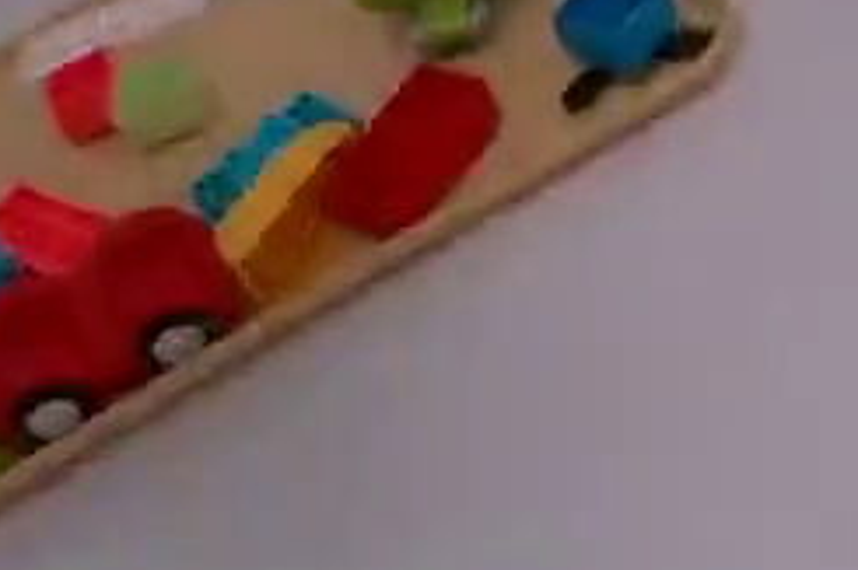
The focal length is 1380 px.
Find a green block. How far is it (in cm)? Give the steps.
Pixel: (159, 106)
Edges: (113, 103), (211, 103)
Apparent span = 211 - 113 = 98 px
Physical span ≈ 4.0 cm
Depth = focal length * physical span / apparent span = 1380 * 4.0 / 98 = 56.3 cm
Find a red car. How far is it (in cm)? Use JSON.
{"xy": [75, 340], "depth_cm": 45.6}
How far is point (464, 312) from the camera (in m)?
0.443
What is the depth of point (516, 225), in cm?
46.1
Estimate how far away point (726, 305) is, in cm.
40.7
